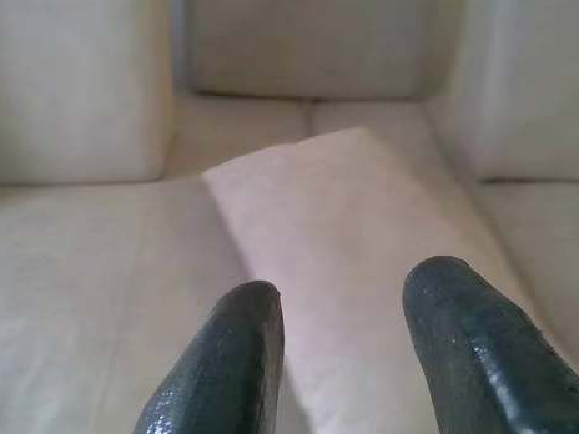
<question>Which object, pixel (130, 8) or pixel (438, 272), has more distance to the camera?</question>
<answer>Pixel (130, 8).</answer>
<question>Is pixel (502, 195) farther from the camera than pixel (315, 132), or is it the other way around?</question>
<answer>Pixel (315, 132).</answer>
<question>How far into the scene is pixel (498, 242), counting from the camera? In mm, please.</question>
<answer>Approximately 840 mm.</answer>
